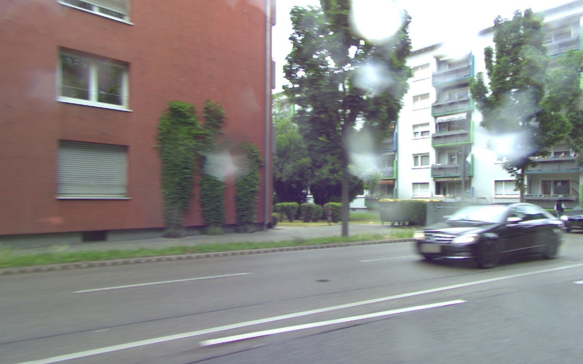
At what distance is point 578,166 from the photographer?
946 inches

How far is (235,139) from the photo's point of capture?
15517 mm

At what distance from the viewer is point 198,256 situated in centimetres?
1014

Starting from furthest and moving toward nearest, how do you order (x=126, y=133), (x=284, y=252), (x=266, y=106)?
(x=266, y=106) > (x=126, y=133) > (x=284, y=252)

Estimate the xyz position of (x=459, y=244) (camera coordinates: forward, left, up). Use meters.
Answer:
(8.73, -3.91, -1.40)

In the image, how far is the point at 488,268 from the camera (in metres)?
7.61

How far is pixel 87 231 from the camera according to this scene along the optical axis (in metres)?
12.2

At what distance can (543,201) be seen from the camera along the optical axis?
28334mm

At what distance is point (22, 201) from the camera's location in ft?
35.7

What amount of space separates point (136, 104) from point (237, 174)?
443 cm

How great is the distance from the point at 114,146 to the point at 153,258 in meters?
4.92

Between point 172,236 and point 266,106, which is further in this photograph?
point 266,106

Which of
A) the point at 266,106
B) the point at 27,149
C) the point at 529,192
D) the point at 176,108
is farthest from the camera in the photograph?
the point at 529,192

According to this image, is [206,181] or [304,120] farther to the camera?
[206,181]

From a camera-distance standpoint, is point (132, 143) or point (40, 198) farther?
point (132, 143)

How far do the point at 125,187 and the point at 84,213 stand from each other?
4.83 feet

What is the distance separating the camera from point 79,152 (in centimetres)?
1205

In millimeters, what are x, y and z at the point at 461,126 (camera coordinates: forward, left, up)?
(33299, -14934, 4708)

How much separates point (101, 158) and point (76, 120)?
1314 millimetres

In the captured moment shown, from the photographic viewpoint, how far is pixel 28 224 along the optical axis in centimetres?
1097

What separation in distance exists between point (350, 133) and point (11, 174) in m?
10.6

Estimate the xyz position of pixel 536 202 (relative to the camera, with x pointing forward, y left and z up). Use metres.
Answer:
(28.68, -18.81, -1.52)

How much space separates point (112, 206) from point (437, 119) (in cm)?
3161
